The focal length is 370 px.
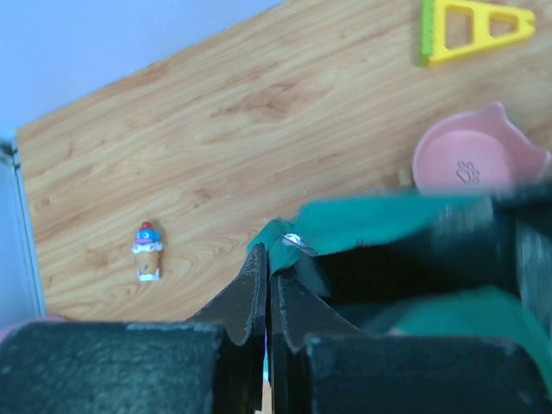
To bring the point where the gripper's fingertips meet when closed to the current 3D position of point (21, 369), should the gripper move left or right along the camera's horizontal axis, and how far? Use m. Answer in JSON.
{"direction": "left", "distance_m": 0.019}

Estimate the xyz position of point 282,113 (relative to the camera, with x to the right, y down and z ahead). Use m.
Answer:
(0.009, -0.133, 0.531)

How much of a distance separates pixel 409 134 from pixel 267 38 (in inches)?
10.03

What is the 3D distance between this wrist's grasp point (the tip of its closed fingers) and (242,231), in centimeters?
36.2

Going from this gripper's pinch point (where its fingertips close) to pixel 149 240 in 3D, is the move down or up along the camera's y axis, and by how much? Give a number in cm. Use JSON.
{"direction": "down", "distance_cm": 2.6}

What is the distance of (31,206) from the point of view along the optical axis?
58.9 centimetres

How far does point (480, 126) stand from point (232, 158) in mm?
318

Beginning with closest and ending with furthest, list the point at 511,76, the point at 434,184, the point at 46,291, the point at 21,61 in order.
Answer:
the point at 434,184 → the point at 511,76 → the point at 21,61 → the point at 46,291

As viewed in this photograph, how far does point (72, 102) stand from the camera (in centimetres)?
61.4

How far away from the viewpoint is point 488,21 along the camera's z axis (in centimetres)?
48.1

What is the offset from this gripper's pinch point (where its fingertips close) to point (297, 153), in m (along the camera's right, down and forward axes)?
(0.032, -0.093, 0.365)

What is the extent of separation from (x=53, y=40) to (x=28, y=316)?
15.92 inches

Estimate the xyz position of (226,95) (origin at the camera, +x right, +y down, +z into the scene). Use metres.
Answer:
(-0.074, -0.166, 0.556)

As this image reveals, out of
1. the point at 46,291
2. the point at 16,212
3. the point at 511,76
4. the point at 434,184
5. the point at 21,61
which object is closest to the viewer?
the point at 434,184

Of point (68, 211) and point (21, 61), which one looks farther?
point (68, 211)

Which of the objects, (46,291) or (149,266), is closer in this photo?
(149,266)

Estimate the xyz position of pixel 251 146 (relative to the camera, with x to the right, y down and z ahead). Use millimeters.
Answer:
(-35, -86, 531)

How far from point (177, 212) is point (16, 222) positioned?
0.968 ft

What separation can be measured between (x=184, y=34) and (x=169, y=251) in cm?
32.8

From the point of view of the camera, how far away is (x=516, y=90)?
0.470m

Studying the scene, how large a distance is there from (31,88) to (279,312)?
0.643 m

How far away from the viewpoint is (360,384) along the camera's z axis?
0.102 feet

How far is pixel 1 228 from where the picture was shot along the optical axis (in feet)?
1.924

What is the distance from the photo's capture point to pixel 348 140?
0.503 m

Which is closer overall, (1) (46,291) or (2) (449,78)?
(2) (449,78)

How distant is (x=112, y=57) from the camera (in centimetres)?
56.1

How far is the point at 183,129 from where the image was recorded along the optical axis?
1.836 ft
